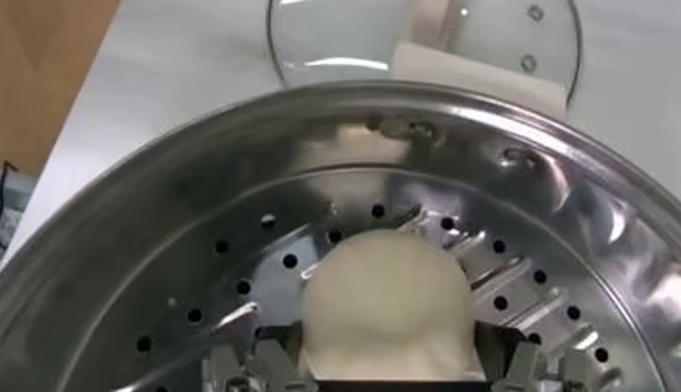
Query: Which one is closer up, the surface at [347, 129] or the surface at [355, 206]?
Result: The surface at [347, 129]
Query: Estimate, in the real 3D scene, the distance from the surface at [78, 333] to the surface at [347, 129].
Result: 14.3 centimeters
Query: Relative to the camera, is the surface at [664, 213] nearer than the surface at [78, 333]? Yes or no?
Result: Yes
